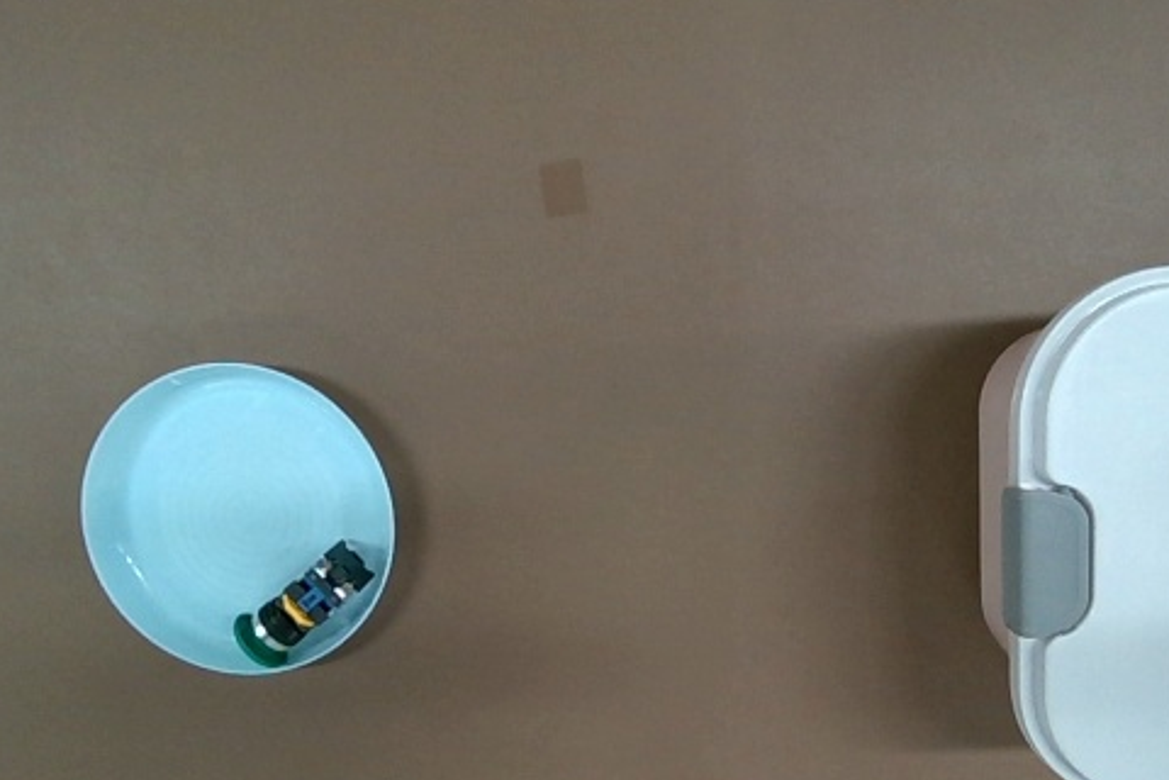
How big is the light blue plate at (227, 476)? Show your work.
Real span ≈ 18.8 cm
Edges: (84, 519), (393, 519)
Span in the image = 393 - 84 = 309 px
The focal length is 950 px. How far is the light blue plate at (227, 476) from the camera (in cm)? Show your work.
Depth = focal length · real span / span in the image = 950 · 18.8 / 309 = 57.8 cm
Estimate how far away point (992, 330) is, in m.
0.534
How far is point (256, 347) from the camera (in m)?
0.551
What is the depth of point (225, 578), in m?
0.575
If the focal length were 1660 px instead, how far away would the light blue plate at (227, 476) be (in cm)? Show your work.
Depth = focal length · real span / span in the image = 1660 · 18.8 / 309 = 101.0 cm
